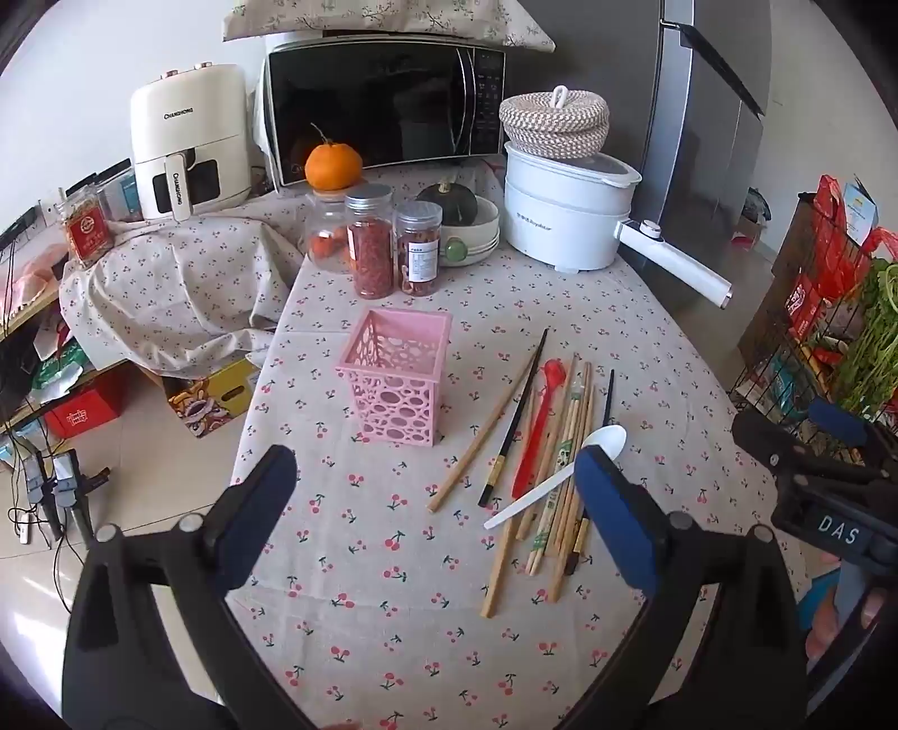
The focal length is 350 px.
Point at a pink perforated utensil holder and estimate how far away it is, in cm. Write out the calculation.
Pixel: (394, 356)
Edge pixels: (380, 438), (398, 309)
Span in pixels = √((398 − 380)² + (438 − 309)²) = 130 px
Physical span ≈ 11.8 cm
Distance = focal length × physical span ÷ span in pixels = 350 × 11.8 ÷ 130 = 31.8 cm
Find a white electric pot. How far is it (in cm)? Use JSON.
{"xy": [566, 211], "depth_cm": 44.8}
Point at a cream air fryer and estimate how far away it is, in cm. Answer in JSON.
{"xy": [188, 117], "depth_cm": 35.5}
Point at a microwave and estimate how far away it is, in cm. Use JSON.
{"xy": [403, 97], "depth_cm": 48.4}
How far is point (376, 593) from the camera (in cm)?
21.1
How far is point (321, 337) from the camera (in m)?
0.406
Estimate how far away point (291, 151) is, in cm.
45.6
